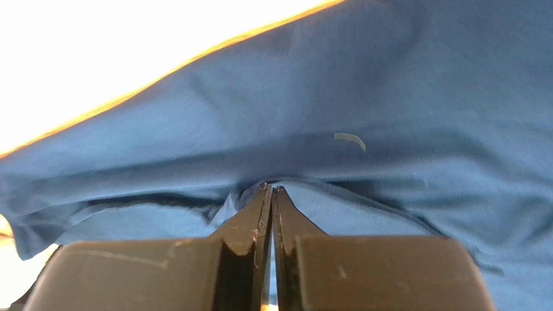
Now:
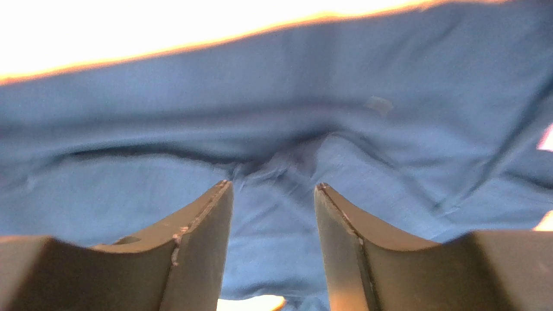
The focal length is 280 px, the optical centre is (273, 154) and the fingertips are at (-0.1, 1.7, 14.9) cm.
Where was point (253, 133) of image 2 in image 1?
[214, 179]
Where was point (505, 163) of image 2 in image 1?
out of view
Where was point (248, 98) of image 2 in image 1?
[194, 147]
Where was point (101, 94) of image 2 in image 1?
[77, 157]
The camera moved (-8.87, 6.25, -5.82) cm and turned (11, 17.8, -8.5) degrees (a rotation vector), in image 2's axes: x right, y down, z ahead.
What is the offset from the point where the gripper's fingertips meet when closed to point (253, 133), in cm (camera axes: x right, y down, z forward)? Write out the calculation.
Match in image 1: (214, 179)
Lens distortion: small
With the camera's turn undone = (214, 179) rotated by (-11, -17.8, 8.5) degrees = (101, 224)
Disparity in x = 101 - 253 = -152 px
Pixels from centre = 101 - 273 = -172 px
Depth = (focal length * move right - pixels from centre * move ahead) / disparity = (280 * (-8.87) - (-172) * (-5.82)) / (-152) = (-2483.6 - 1001.04) / (-152) = -3484.64 / (-152) = 22.9 cm
Right of the camera = (x - centre x) * depth / focal length = (253 - 273) * 22.9 / 280 = -1.6 cm
Down from the camera = (y - centre y) * depth / focal length = (133 - 154) * 22.9 / 280 = -1.7 cm
From the fingertips = (right, down, depth) - fingertips = (-1.6, -1.7, 22.9) - (-0.1, 1.7, 14.9) = (-1.5, -3.4, 8.0) cm
Is that point where the fingertips would close? no
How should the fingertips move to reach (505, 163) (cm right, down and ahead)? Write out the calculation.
Match in image 1: out of view, so can't triangulate
Estimated depth: about 21.9 cm
Right of the camera: about 18.5 cm
Down from the camera: about 0.7 cm
From the fingertips = (right, down, depth) - fingertips = (18.5, 0.7, 21.9) - (-0.1, 1.7, 14.9) = (18.6, -1.0, 7.0) cm
Is that point where the fingertips would close? no
